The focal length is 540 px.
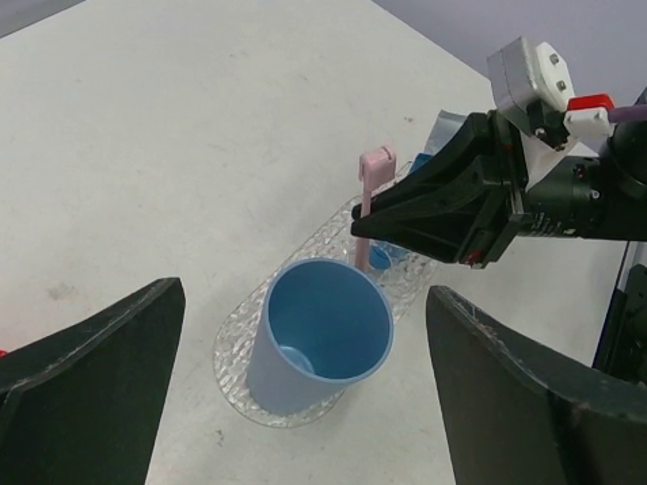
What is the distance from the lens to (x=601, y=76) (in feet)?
2.384

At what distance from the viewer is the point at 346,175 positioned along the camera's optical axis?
0.590 metres

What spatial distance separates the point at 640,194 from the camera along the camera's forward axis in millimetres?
319

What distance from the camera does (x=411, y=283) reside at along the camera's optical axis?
1.767 feet

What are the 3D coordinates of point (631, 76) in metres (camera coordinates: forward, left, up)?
(0.708, -0.413, 0.223)

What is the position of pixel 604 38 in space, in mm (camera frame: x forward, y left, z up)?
(696, -371, 270)

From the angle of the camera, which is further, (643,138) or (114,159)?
(114,159)

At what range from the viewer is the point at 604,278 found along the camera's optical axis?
0.634m

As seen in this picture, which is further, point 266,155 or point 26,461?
point 266,155

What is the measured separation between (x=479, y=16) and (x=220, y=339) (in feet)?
1.969

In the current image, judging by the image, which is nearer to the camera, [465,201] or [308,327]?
[465,201]

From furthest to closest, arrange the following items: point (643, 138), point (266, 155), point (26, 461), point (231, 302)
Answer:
point (266, 155) > point (231, 302) > point (643, 138) > point (26, 461)

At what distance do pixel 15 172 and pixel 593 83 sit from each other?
2.372 ft

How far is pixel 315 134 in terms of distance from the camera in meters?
0.609

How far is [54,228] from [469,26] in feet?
2.065

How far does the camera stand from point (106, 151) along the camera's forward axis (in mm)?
511

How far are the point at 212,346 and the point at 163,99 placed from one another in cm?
28.1

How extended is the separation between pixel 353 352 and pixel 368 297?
4.8cm

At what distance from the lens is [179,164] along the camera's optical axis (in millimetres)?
530

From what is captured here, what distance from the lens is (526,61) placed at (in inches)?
10.67

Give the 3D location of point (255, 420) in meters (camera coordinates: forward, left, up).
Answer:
(0.423, 0.054, -0.141)

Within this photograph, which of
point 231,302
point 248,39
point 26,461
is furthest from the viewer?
point 248,39

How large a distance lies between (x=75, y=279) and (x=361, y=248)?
0.237m
